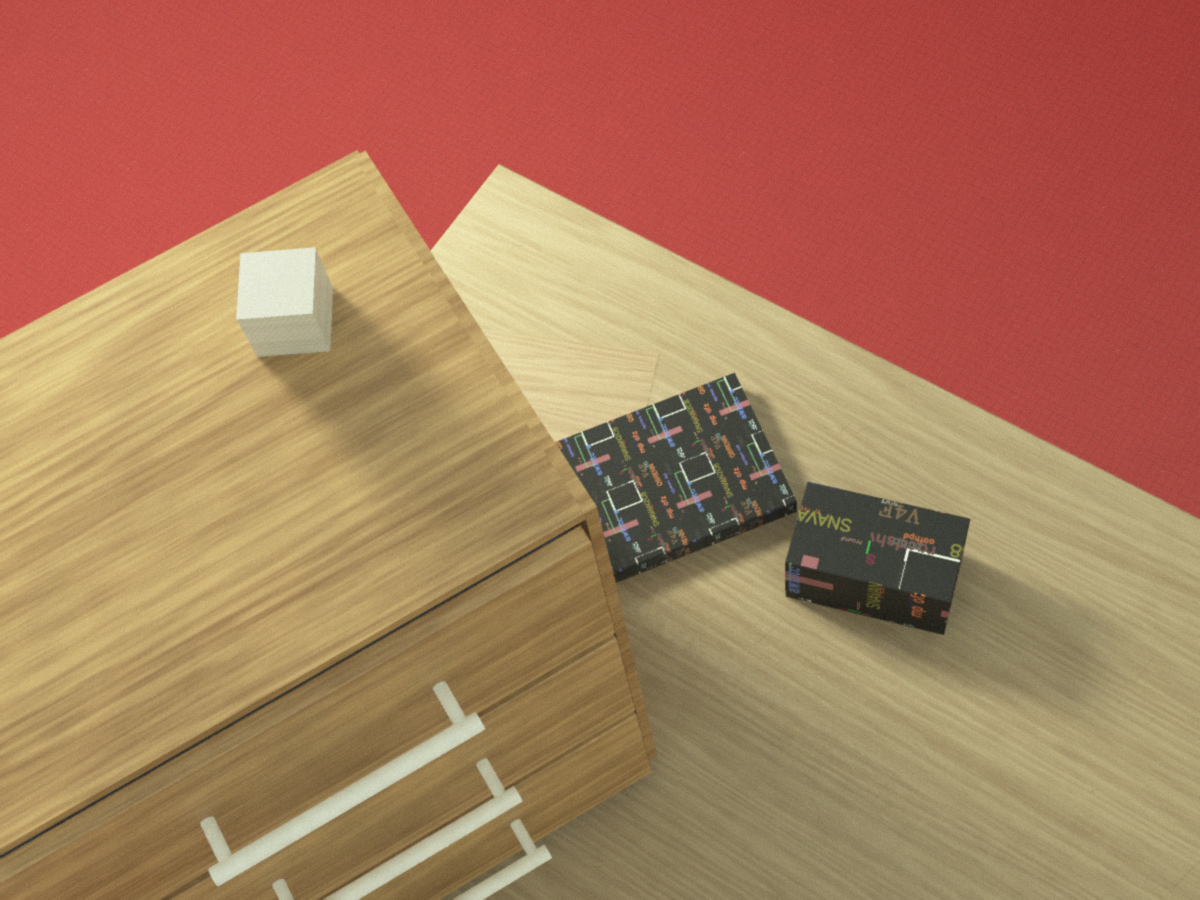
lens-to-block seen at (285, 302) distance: 0.99 m.
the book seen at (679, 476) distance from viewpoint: 1.45 m.
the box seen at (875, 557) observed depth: 1.35 m.
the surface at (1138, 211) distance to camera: 2.26 m.
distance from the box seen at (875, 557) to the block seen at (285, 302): 0.55 m.
